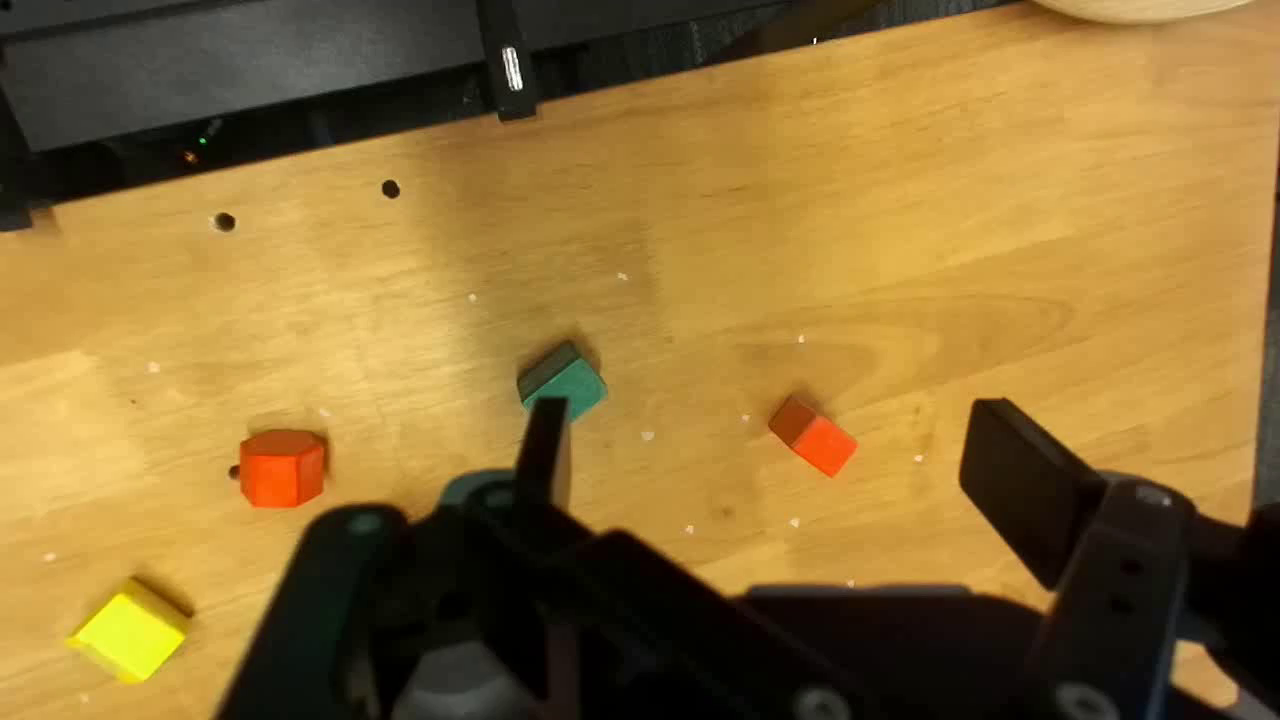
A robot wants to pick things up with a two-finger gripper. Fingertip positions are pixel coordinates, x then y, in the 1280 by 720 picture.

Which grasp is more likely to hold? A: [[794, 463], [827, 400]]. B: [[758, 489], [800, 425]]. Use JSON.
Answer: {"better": "A", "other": "finger_hits_object"}

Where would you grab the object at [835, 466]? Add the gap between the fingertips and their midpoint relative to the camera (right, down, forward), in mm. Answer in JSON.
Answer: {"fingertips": [[782, 460], [828, 398]], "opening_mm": 48, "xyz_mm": [100, 40, 454]}

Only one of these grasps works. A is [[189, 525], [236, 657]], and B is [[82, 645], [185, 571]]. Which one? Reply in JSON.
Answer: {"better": "B", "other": "misses"}

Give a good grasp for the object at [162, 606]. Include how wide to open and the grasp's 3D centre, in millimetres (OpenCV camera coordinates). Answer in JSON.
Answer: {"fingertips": [[76, 621], [207, 614]], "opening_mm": 62, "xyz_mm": [-269, 136, 395]}

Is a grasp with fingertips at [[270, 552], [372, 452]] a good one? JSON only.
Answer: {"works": false, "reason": "slips"}

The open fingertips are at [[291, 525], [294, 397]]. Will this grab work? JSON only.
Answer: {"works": true}

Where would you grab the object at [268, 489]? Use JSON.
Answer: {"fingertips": [[232, 471], [343, 454]]}

